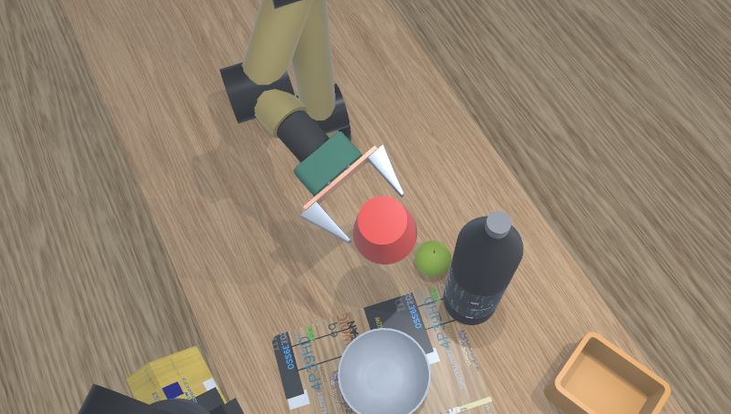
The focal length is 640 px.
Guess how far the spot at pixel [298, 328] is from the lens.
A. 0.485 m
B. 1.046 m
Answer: B. 1.046 m
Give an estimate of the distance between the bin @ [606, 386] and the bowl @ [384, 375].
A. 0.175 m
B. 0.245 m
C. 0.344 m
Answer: C. 0.344 m
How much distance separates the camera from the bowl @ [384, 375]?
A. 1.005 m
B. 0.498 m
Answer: A. 1.005 m
